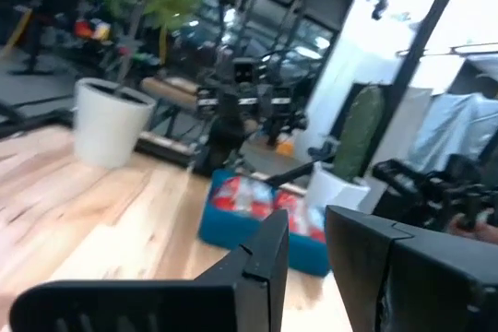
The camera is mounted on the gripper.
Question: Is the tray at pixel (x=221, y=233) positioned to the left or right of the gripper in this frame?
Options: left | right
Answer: left

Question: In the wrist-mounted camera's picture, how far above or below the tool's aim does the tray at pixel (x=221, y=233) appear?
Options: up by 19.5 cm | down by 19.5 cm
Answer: down by 19.5 cm

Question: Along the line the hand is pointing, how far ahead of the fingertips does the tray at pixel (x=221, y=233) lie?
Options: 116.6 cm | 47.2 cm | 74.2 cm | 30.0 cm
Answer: 30.0 cm

